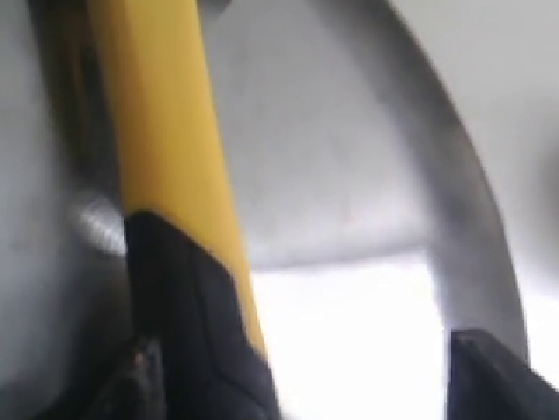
Range to the point at (89, 309)? Use millimetres. Roughly is fine. -> 151 millimetres
What's the camera's distance to the point at (188, 311)? Use millimetres. Roughly is fine. -> 129 millimetres
Give me the direct distance from the point at (399, 337) to the point at (309, 165). Use millimetres. Roughly is fine. -> 58 millimetres
distance from camera to the point at (399, 337)? Use millimetres. Roughly is fine. -> 206 millimetres
